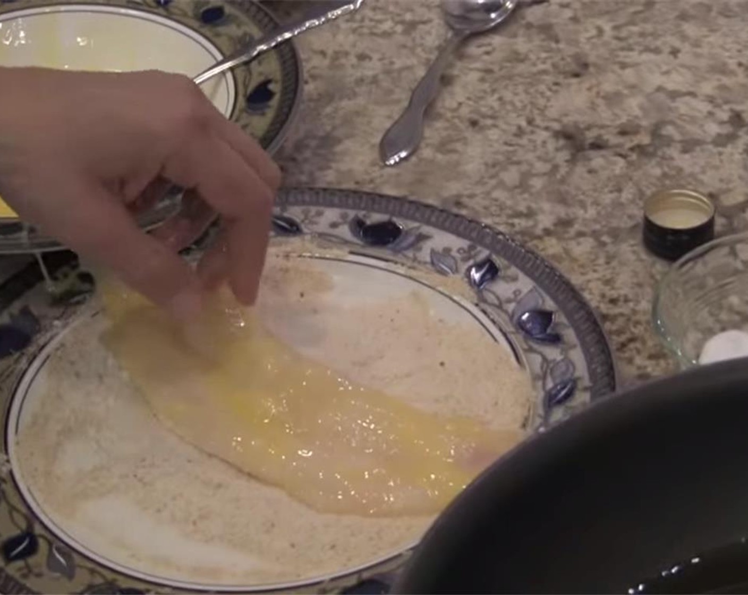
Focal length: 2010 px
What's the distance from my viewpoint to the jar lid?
100.7 centimeters
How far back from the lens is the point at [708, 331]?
95.9 centimeters
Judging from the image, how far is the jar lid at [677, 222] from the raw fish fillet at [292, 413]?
22.4 centimeters
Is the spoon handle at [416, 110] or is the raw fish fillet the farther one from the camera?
the spoon handle
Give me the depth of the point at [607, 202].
103.5 centimeters
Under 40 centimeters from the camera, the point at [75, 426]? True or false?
false
